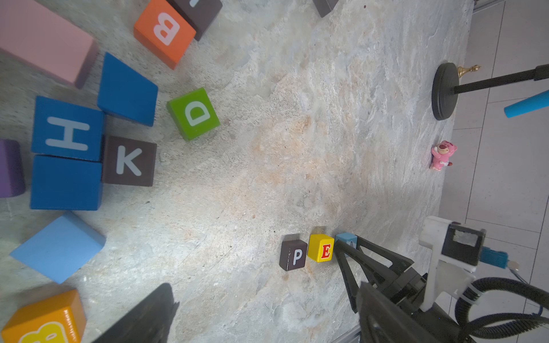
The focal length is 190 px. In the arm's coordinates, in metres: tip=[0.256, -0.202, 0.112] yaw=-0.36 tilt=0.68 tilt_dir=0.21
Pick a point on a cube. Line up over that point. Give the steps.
Cube: pixel (67, 186)
Spot straight below the gripper: (205, 227)
Gap right in the image ≈ -0.084 m
Gap up in the image ≈ 0.045 m
Image right, in the arm's axes = (cos(yaw), sin(yaw)) = (cos(-0.36), sin(-0.36)) = (0.936, -0.352)
Image up, in the arm's axes = (-sin(yaw), cos(yaw)) = (0.352, 0.936)
Move = gap right × image right + gap up × image up = -0.084 × (0.936, -0.352) + 0.045 × (0.352, 0.936) = (-0.063, 0.072) m
Goal = tip + move = (0.256, -0.202) + (-0.063, 0.072) = (0.193, -0.130) m
Distance to move = √((-0.063)² + 0.072²) = 0.096 m
Lined up to begin with (within 0.02 m)? 0.096 ≥ 0.02, so no
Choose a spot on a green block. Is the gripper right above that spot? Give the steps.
Green block: pixel (191, 109)
Spot straight below the gripper: (205, 227)
Gap right in the image ≈ -0.012 m
Gap up in the image ≈ 0.094 m
Image right, in the arm's axes = (cos(yaw), sin(yaw)) = (cos(-0.36), sin(-0.36)) = (0.936, -0.352)
Image up, in the arm's axes = (-sin(yaw), cos(yaw)) = (0.352, 0.936)
Move = gap right × image right + gap up × image up = -0.012 × (0.936, -0.352) + 0.094 × (0.352, 0.936) = (0.022, 0.092) m
Goal = tip + move = (0.256, -0.202) + (0.022, 0.092) = (0.278, -0.110) m
Distance to move = √(0.022² + 0.092²) = 0.095 m
Lined up (within 0.02 m)? 0.095 ≥ 0.02, so no
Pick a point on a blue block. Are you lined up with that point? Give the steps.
Blue block: pixel (126, 98)
Spot straight below the gripper: (205, 227)
Gap right in the image ≈ -0.051 m
Gap up in the image ≈ 0.096 m
Image right, in the arm's axes = (cos(yaw), sin(yaw)) = (cos(-0.36), sin(-0.36)) = (0.936, -0.352)
Image up, in the arm's axes = (-sin(yaw), cos(yaw)) = (0.352, 0.936)
Move = gap right × image right + gap up × image up = -0.051 × (0.936, -0.352) + 0.096 × (0.352, 0.936) = (-0.014, 0.108) m
Goal = tip + move = (0.256, -0.202) + (-0.014, 0.108) = (0.242, -0.094) m
Distance to move = √((-0.014)² + 0.108²) = 0.109 m
Lined up (within 0.02 m)? 0.109 ≥ 0.02, so no
